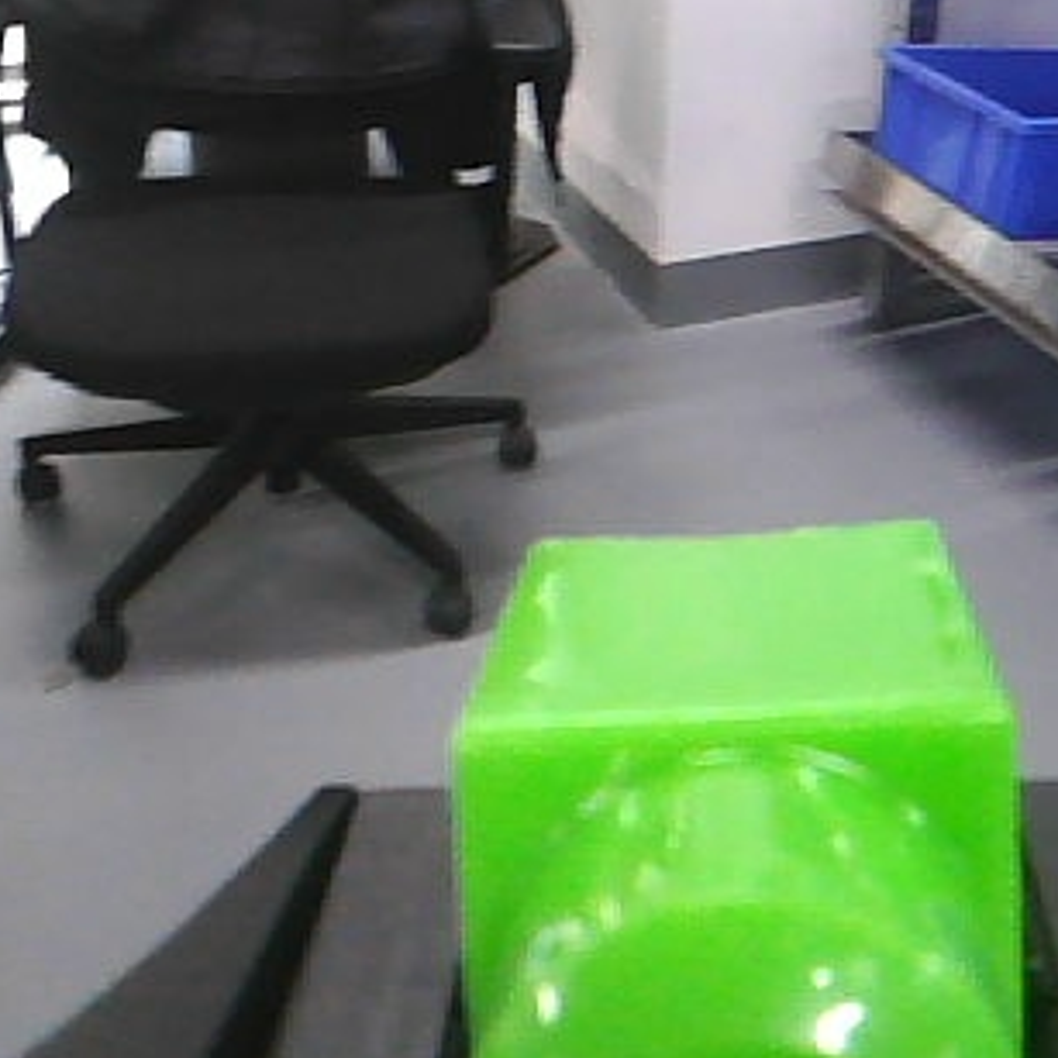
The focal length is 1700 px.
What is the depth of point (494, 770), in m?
0.094
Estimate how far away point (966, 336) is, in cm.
262.7
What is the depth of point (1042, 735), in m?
1.822
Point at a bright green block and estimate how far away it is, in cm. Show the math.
Location: (732, 870)
Edge pixels: (466, 938), (1024, 912)
Apparent span = √((1024 − 466)² + (938 − 912)²) = 559 px
True span ≈ 3.1 cm
Distance from the camera = focal length × true span ÷ apparent span = 1700 × 3.1 ÷ 559 = 9.4 cm
